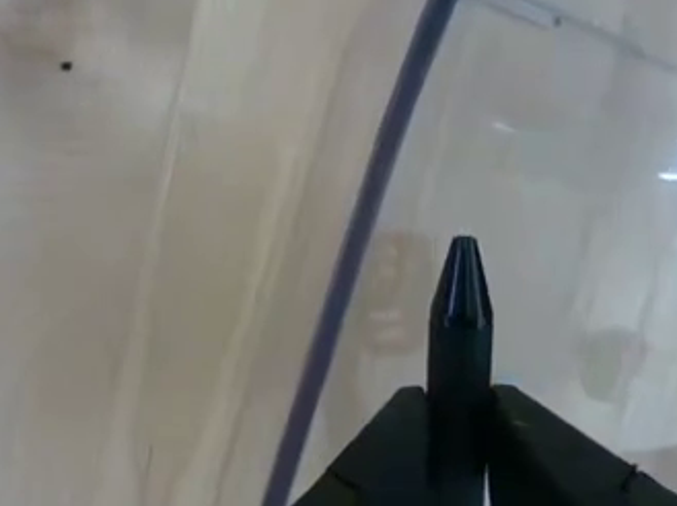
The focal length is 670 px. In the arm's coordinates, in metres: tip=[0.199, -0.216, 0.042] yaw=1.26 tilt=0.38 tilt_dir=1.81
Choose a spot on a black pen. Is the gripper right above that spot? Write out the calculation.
Black pen: pixel (461, 311)
Spot straight below the gripper: (366, 357)
Gap right in the image ~ -0.002 m
Gap up in the image ~ 0.019 m
Image right, in the arm's axes = (cos(yaw), sin(yaw)) = (cos(1.26), sin(1.26)) = (0.306, 0.952)
Image up, in the arm's axes = (-sin(yaw), cos(yaw)) = (-0.952, 0.306)
Move = gap right * image right + gap up * image up = -0.002 * (0.306, 0.952) + 0.019 * (-0.952, 0.306) = (-0.019, 0.004) m
Goal = tip + move = (0.199, -0.216) + (-0.019, 0.004) = (0.180, -0.212) m
Length of the move = sqrt((-0.019)**2 + 0.004**2) = 0.019 m
Lined up (within 0.02 m)? 0.019 < 0.02, so yes
